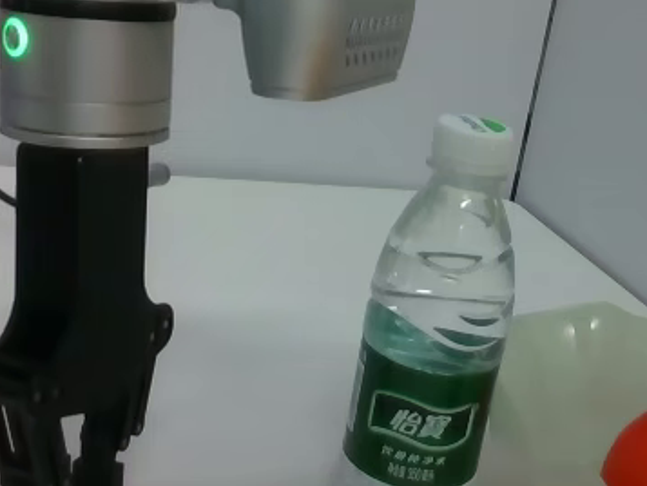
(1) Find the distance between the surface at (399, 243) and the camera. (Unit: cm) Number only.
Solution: 44
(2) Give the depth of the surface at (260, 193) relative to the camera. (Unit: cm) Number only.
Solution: 87
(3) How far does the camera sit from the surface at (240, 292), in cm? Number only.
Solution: 69
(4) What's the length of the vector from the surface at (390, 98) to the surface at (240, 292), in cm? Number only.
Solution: 29
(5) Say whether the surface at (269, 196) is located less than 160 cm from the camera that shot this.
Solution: yes
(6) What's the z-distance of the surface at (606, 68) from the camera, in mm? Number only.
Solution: 835
